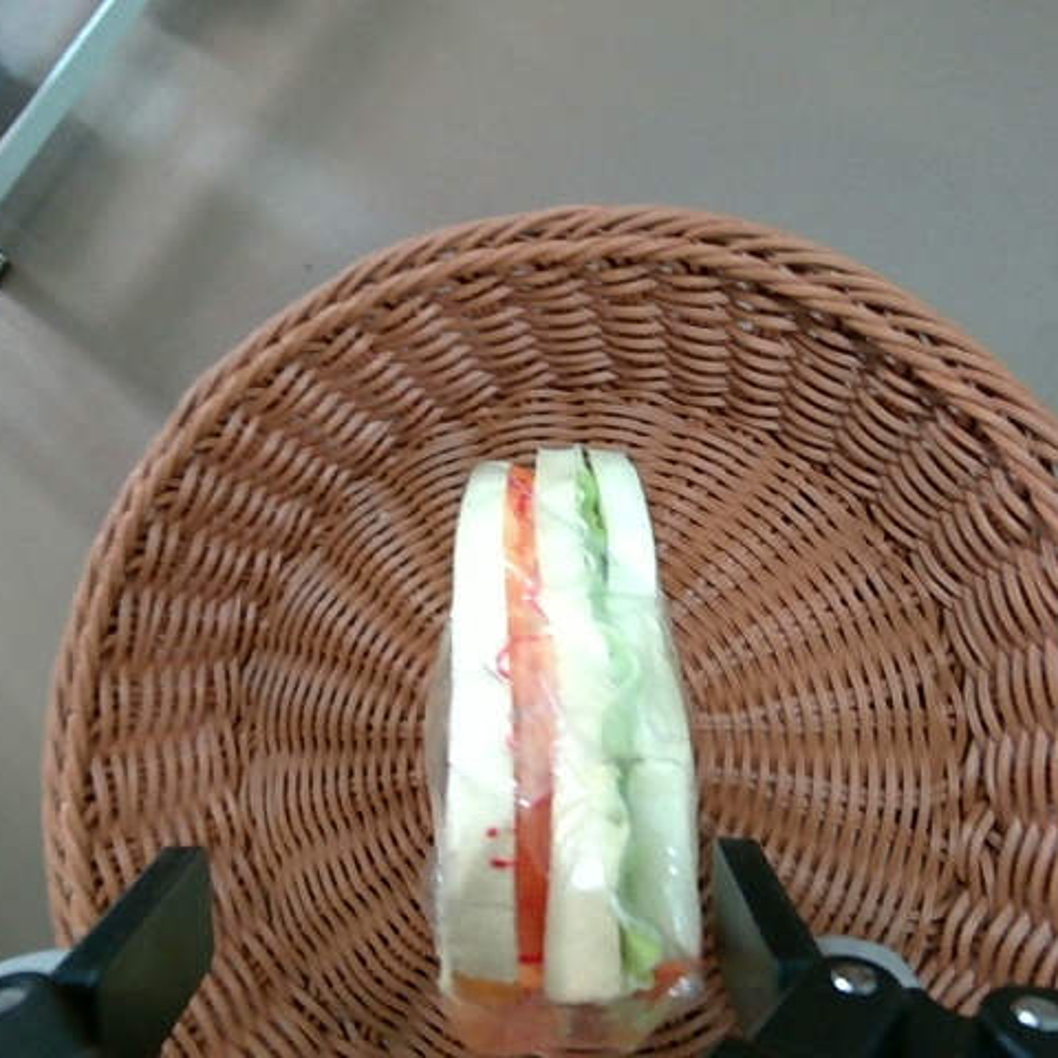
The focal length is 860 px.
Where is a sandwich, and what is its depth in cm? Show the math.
Pixel: (571, 750)
Endpoints: (445, 751), (691, 744)
Size in pixels = √((691 - 445)² + (751 - 744)²) = 246 px
Actual size ≈ 5.1 cm
Depth = focal length × actual size / size in pixels = 860 × 5.1 / 246 = 17.8 cm
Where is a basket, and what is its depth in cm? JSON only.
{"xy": [911, 552], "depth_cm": 24.3}
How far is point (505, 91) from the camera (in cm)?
31.0
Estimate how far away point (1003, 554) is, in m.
0.213
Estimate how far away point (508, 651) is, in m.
0.189
